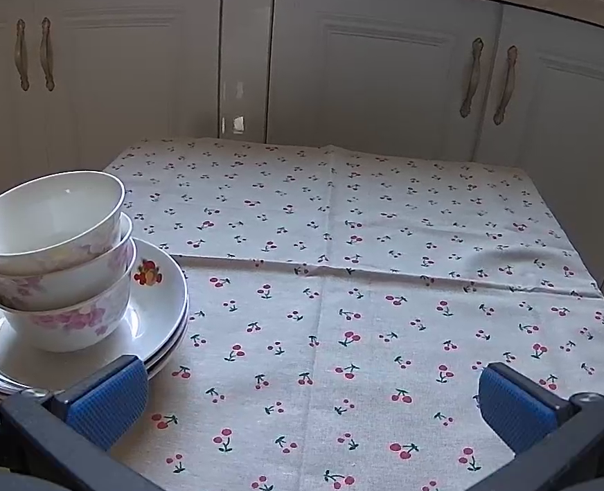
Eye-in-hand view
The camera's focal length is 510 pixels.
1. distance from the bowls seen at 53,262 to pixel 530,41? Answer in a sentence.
My estimate is 809 mm.
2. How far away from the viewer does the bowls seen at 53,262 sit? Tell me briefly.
Depth: 266 mm.
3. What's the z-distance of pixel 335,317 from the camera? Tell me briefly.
Looks like 404 mm.
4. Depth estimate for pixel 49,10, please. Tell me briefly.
Depth: 797 mm.
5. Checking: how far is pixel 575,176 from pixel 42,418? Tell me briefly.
Somewhere around 1004 mm.
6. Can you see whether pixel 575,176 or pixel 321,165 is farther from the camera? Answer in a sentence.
Pixel 575,176 is the more distant one.
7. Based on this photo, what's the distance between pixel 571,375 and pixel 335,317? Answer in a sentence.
It's about 192 mm.
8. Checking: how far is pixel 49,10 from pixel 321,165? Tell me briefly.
~608 mm
